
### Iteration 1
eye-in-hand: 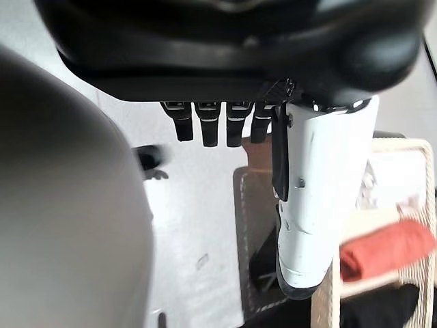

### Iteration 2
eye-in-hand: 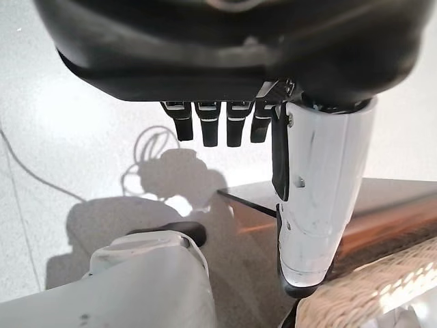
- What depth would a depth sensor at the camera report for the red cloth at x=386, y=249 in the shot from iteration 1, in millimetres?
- The camera is 451mm from the red cloth at x=386, y=249 in the shot from iteration 1.
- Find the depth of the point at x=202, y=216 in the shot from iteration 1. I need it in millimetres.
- 676mm from the camera.
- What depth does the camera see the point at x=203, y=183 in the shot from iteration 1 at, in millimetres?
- About 676mm from the camera.
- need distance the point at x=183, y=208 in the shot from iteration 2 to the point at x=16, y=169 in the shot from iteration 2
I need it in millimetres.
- approx 342mm
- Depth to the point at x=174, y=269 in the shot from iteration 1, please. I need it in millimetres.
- The point at x=174, y=269 in the shot from iteration 1 sits about 651mm away.
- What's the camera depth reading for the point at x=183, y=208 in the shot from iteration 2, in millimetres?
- It's 518mm away.
